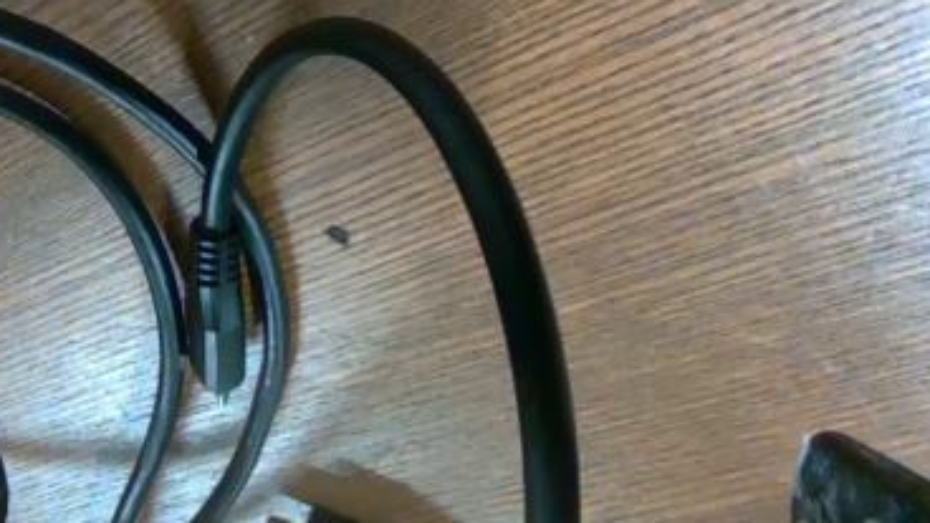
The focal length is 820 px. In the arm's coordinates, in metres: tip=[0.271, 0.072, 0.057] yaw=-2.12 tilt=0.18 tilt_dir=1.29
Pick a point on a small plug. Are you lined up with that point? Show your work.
Small plug: pixel (218, 253)
Going straight down, the gripper lands at: (467, 191)
Offset right in the picture ≈ -0.047 m
Offset up in the picture ≈ -0.015 m
Picture right, in the arm's axes = (cos(yaw), sin(yaw)) = (cos(-2.12), sin(-2.12)) = (-0.522, -0.853)
Picture up, in the arm's axes = (-sin(yaw), cos(yaw)) = (0.853, -0.522)
Move = offset right * picture right + offset up * picture up = -0.047 * (-0.522, -0.853) + (-0.015) * (0.853, -0.522) = (0.012, 0.048) m
New position = tip + move = (0.271, 0.072) + (0.012, 0.048) = (0.283, 0.120) m
Length of the move = sqrt(0.012^2 + 0.048^2) = 0.049 m
Lined up (within 0.02 m)? 0.049 >= 0.02, so no
